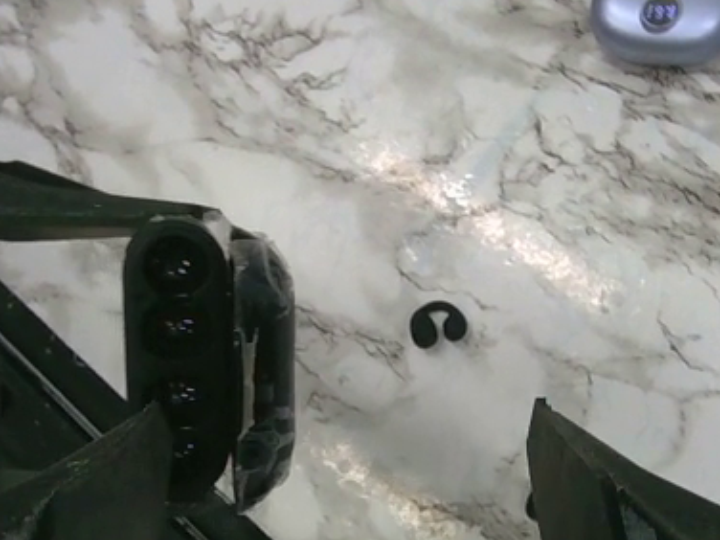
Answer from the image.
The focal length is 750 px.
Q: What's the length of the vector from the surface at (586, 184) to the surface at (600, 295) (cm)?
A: 5.3cm
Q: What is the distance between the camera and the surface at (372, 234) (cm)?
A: 38.5cm
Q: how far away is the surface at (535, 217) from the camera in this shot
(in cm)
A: 35.8cm
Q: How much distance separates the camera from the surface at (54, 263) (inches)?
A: 17.8in
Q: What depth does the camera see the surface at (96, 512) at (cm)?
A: 10.9cm
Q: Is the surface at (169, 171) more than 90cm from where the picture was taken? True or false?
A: false
